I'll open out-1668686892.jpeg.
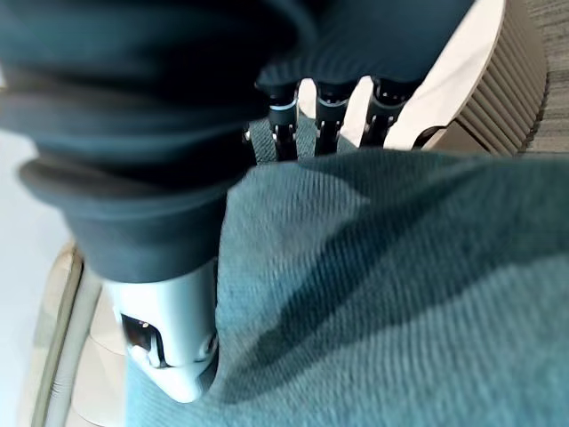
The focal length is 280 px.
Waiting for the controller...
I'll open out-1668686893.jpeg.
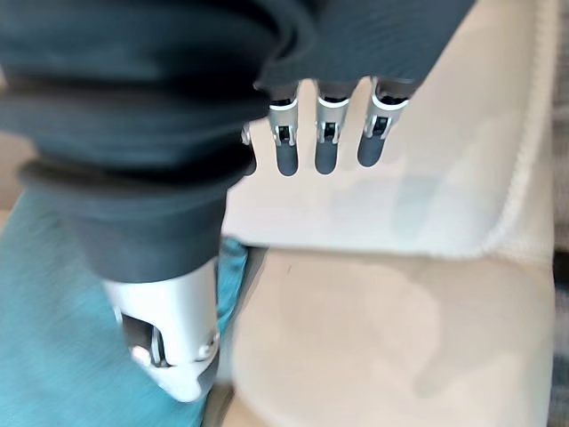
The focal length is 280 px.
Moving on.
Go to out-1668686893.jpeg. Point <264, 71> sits 6.5 cm from the camera.
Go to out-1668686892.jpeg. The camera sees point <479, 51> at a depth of 41.7 cm.
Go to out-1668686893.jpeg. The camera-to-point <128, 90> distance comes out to 4.3 cm.
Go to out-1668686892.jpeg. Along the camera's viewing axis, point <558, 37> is 56.3 cm out.
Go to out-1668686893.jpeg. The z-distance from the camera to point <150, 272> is 6.8 cm.
